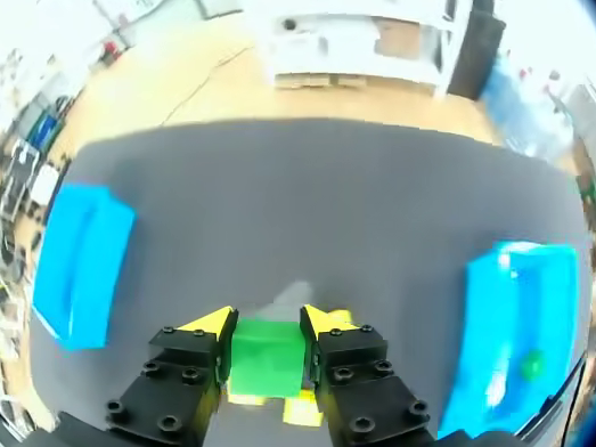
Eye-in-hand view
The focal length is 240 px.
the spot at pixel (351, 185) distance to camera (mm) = 270
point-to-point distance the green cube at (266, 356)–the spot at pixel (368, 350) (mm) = 45
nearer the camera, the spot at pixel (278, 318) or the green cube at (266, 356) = green cube at (266, 356)
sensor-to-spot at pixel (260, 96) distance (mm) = 1327
